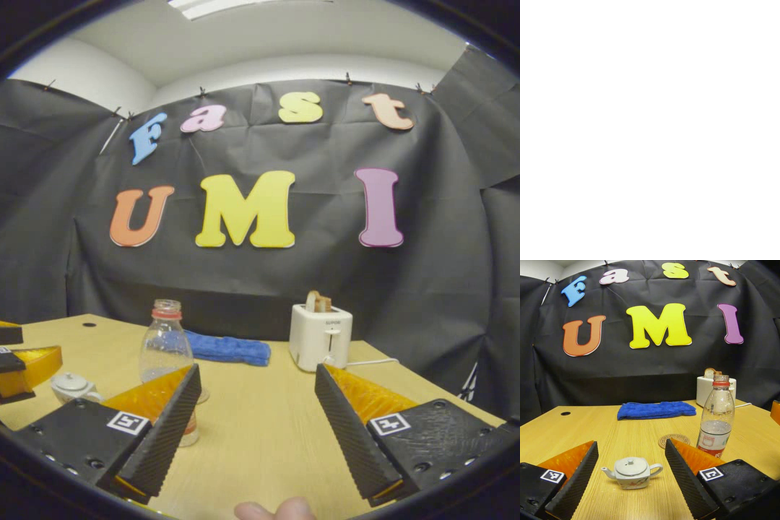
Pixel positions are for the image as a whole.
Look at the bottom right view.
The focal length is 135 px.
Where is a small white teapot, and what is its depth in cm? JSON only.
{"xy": [632, 472], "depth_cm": 16.2}
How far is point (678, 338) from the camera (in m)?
0.648
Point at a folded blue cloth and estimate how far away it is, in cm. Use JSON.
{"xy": [656, 409], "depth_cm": 56.1}
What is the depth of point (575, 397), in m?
0.779
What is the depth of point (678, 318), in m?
0.632
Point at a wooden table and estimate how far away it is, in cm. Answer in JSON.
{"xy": [616, 435], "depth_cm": 40.5}
